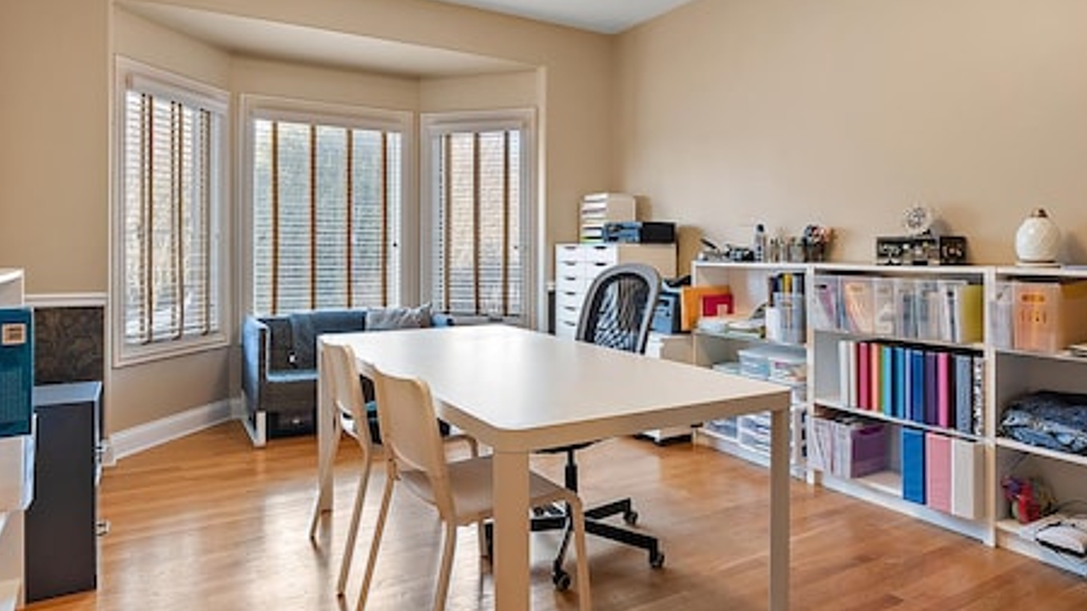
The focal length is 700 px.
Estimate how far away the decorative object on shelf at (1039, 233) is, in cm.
267.4
